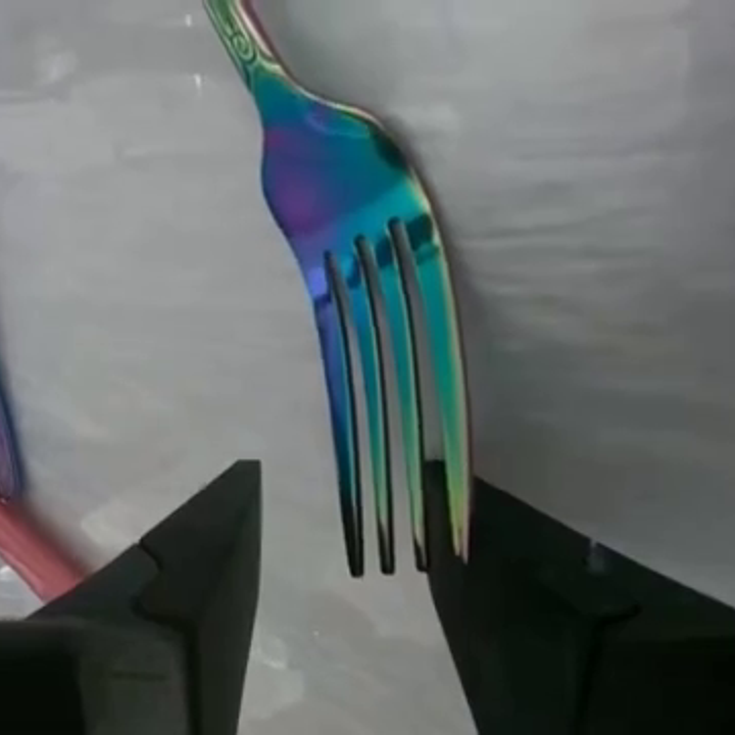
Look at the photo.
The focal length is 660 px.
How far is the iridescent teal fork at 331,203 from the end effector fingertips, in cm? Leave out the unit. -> 4.5
